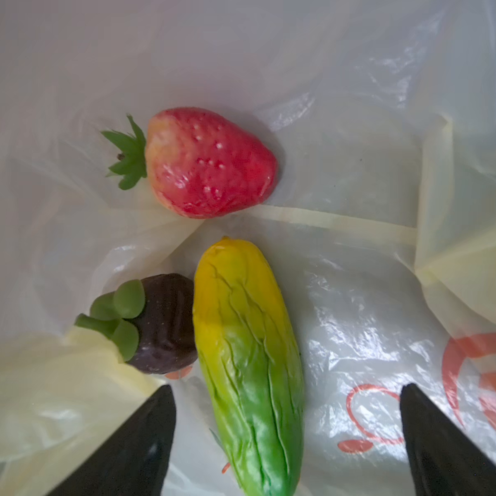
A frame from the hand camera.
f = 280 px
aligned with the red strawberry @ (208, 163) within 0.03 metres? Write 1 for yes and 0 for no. 0
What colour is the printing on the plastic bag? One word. Red
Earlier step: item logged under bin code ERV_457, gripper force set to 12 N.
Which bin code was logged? Bin code ERV_457
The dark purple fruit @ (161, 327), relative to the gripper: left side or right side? Left.
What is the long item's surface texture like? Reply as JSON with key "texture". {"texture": "ridged and wrinkled"}
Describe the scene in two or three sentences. Three pieces of produce, which look like toys, lie on a pale, translucent plastic bag with red printing on it. There is a strawberry, a dark round item with a leafy top, and a long item like a gourd or melon. Two dark gripper fingers reach in from the bottom of the view.
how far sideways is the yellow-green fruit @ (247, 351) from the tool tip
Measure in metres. 0.017 metres left.
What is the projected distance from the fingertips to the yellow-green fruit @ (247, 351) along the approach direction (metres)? Approximately 0.032 metres.
